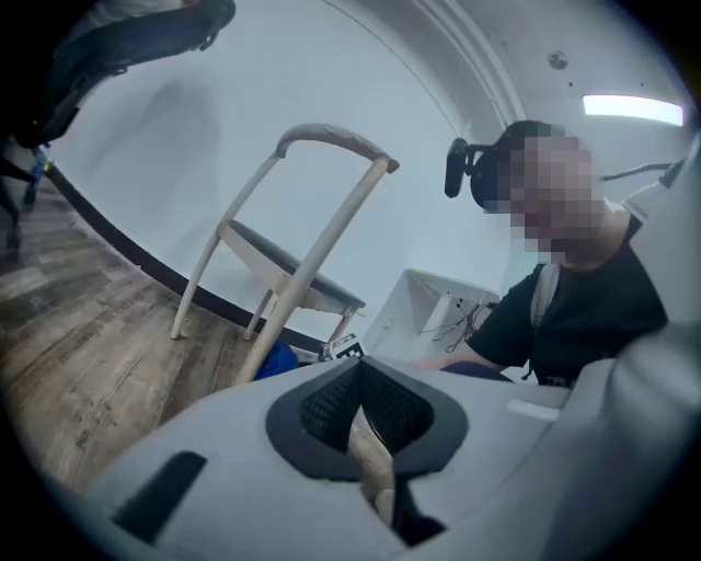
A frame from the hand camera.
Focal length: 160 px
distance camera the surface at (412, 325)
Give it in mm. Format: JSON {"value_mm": 1276}
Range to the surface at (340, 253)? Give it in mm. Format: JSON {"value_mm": 876}
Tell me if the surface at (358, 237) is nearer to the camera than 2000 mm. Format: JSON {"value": true}
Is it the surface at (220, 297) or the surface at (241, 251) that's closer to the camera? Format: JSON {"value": "surface at (241, 251)"}
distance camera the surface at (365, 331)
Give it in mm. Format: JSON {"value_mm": 1073}
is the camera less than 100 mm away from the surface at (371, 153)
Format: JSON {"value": false}
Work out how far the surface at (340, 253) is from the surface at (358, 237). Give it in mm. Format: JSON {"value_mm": 144}
